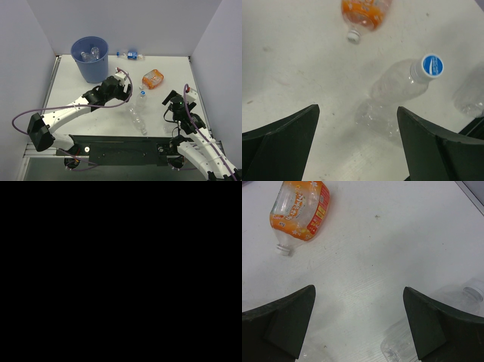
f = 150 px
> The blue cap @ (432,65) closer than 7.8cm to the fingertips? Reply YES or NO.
NO.
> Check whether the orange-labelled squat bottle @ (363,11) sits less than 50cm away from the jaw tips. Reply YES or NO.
YES.
